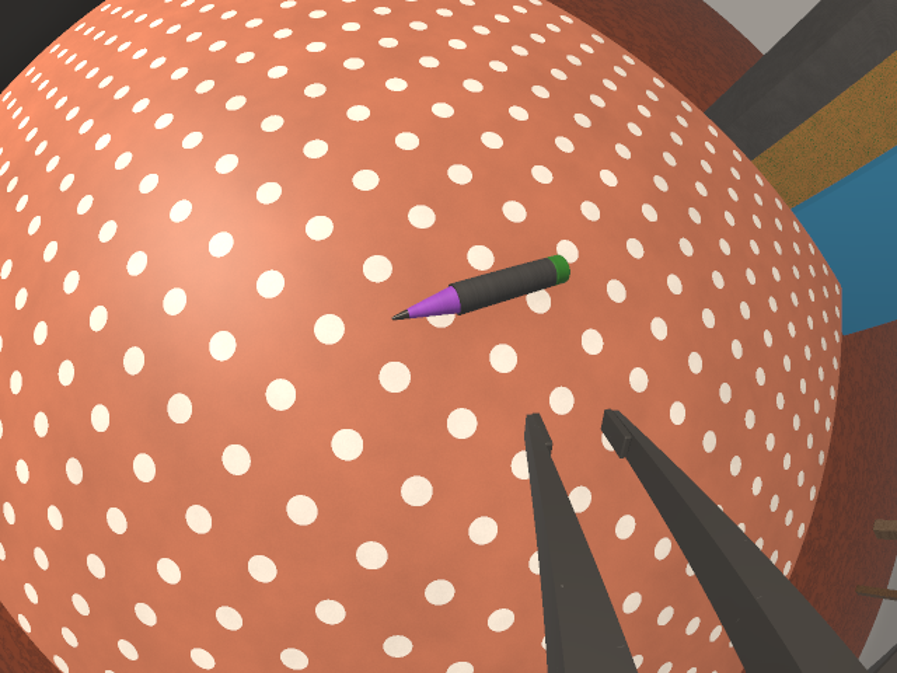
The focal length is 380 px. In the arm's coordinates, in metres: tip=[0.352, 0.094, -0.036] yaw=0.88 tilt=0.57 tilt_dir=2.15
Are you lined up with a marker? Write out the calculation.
Marker: pixel (492, 288)
Where the gripper would land: (510, 422)
Offset right in the image ~ -0.012 m
Offset up in the image ~ 0.058 m
Image right, in the arm's axes = (cos(yaw), sin(yaw)) = (cos(0.88), sin(0.88)) = (0.637, 0.771)
Image up, in the arm's axes = (-sin(yaw), cos(yaw)) = (-0.771, 0.637)
Move = offset right * image right + offset up * image up = -0.012 * (0.637, 0.771) + 0.058 * (-0.771, 0.637) = (-0.052, 0.028) m
New position = tip + move = (0.352, 0.094) + (-0.052, 0.028) = (0.300, 0.122) m
Distance to move = sqrt((-0.052)**2 + 0.028**2) = 0.059 m
Lined up (within 0.02 m)? 0.059 >= 0.02, so no
